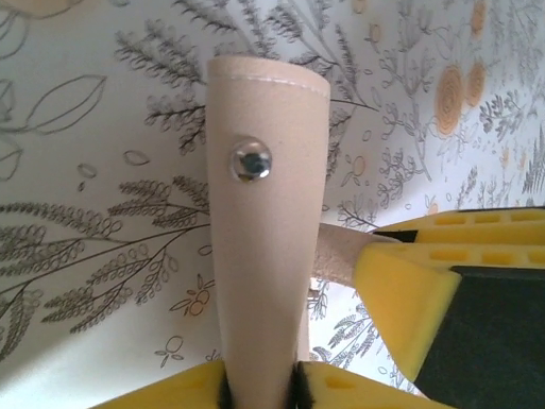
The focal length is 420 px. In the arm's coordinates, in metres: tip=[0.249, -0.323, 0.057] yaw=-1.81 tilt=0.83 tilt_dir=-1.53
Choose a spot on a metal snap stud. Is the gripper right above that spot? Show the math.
Metal snap stud: pixel (250, 163)
Where the gripper would land: (161, 323)
Error right in the image ≈ -0.013 m (as if seen from straight overhead; perspective puts the point's pixel right of the landing spot)
Error up in the image ≈ 0.050 m
Image right, in the arm's axes = (cos(yaw), sin(yaw)) = (cos(-1.81), sin(-1.81)) = (-0.237, -0.972)
Image up, in the arm's axes = (-sin(yaw), cos(yaw)) = (0.972, -0.237)
Move = error right × image right + error up × image up = -0.013 × (-0.237, -0.972) + 0.050 × (0.972, -0.237) = (0.052, 0.001) m
Goal = tip + move = (0.249, -0.323) + (0.052, 0.001) = (0.301, -0.322) m
Length of the move = √(0.052² + 0.001²) = 0.052 m
Lined up (within 0.02 m)? 0.052 ≥ 0.02, so no
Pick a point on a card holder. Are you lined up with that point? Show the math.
Card holder: pixel (265, 239)
Where the gripper would land: (161, 323)
Error right in the image ≈ -0.011 m (as if seen from straight overhead; perspective puts the point's pixel right of the landing spot)
Error up in the image ≈ 0.037 m
Image right, in the arm's axes = (cos(yaw), sin(yaw)) = (cos(-1.81), sin(-1.81)) = (-0.237, -0.972)
Image up, in the arm's axes = (-sin(yaw), cos(yaw)) = (0.972, -0.237)
Move = error right × image right + error up × image up = -0.011 × (-0.237, -0.972) + 0.037 × (0.972, -0.237) = (0.039, 0.002) m
Goal = tip + move = (0.249, -0.323) + (0.039, 0.002) = (0.288, -0.321) m
Length of the move = √(0.039² + 0.002²) = 0.039 m
Lined up (within 0.02 m)? 0.039 ≥ 0.02, so no
